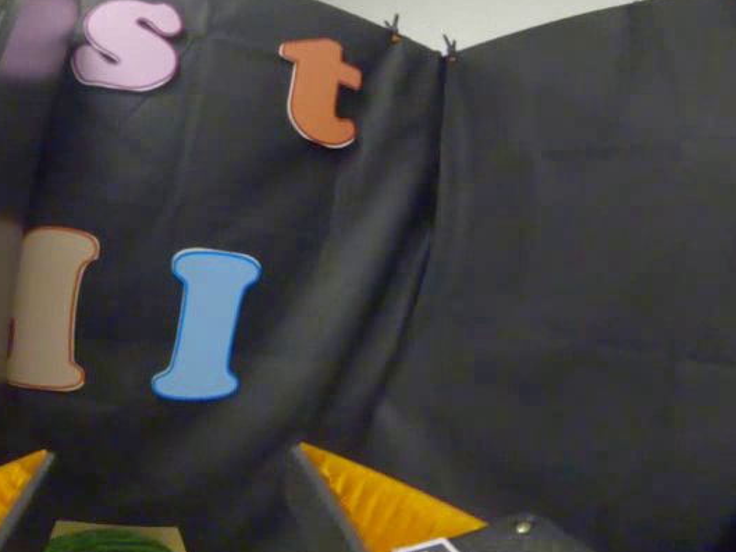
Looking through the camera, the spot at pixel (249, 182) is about 73.3 cm away.
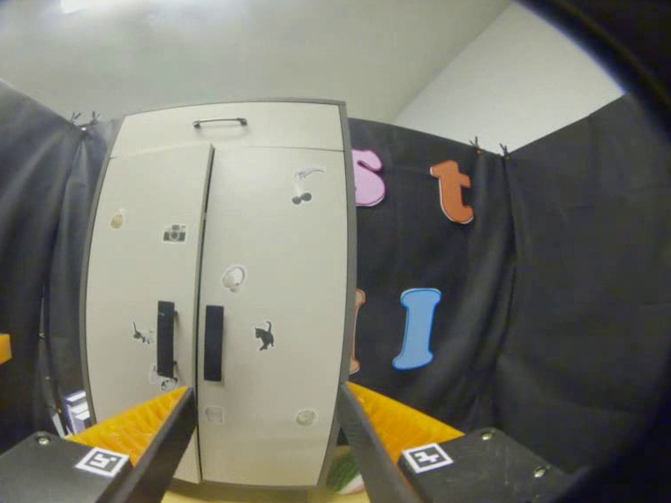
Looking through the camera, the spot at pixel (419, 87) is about 177.7 cm away.
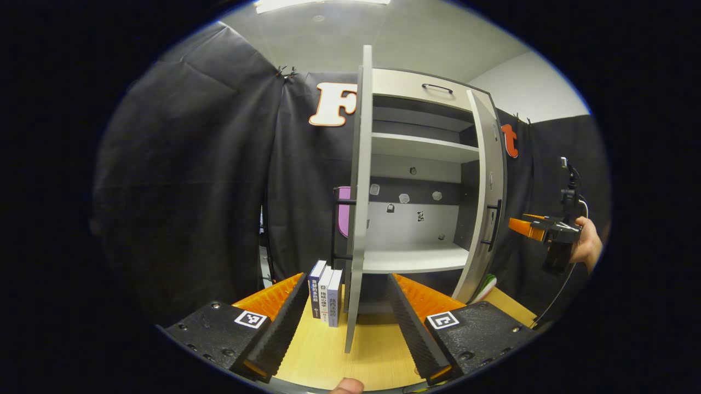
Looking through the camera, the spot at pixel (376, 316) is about 59.5 cm away.
